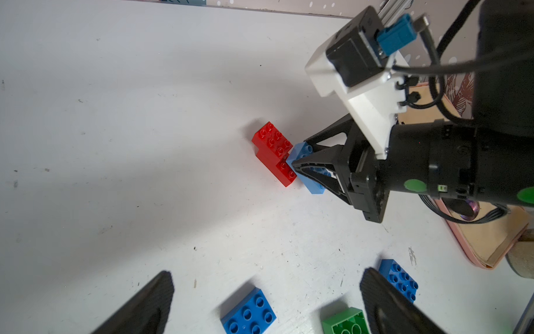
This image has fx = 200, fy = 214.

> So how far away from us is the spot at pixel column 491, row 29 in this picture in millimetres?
That's 105 millimetres.
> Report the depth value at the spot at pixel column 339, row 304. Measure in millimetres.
About 255 millimetres from the camera.
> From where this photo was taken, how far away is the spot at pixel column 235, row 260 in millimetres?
I'd say 233 millimetres.
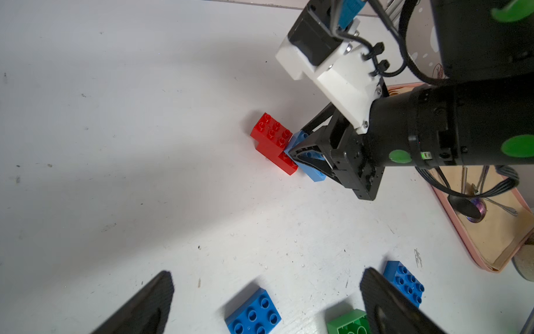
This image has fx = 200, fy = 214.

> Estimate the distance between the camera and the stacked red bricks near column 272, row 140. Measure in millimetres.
The depth is 260 millimetres.
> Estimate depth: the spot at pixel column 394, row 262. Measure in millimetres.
286 millimetres from the camera.
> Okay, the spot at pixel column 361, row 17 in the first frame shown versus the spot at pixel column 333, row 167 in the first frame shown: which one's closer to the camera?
The spot at pixel column 361, row 17 in the first frame shown is closer.
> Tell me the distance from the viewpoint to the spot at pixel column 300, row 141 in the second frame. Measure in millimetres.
252 millimetres.
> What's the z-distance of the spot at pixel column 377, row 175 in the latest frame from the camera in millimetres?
Depth: 179 millimetres.
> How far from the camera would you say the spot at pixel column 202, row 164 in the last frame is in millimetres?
It's about 253 millimetres away.
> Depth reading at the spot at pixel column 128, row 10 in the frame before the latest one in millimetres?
That's 313 millimetres.
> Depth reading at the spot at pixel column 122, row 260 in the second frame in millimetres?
Approximately 193 millimetres.
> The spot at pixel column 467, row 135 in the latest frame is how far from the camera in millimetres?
The camera is 122 millimetres from the spot at pixel column 467, row 135 in the latest frame.
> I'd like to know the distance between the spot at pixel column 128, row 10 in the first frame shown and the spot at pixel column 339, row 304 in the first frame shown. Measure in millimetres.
About 516 millimetres.
